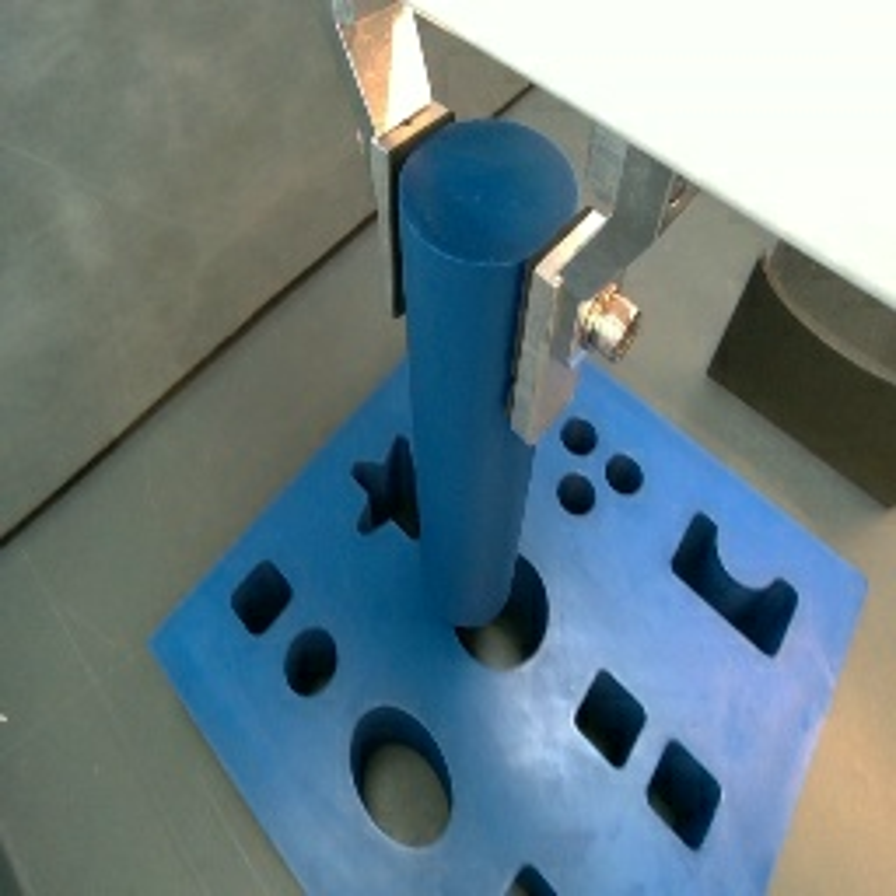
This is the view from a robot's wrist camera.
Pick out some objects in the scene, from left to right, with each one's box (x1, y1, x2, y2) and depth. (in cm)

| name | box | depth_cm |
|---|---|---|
| blue board with holes | [154, 368, 864, 896] | 23.7 |
| dark gray block | [710, 248, 896, 508] | 31.2 |

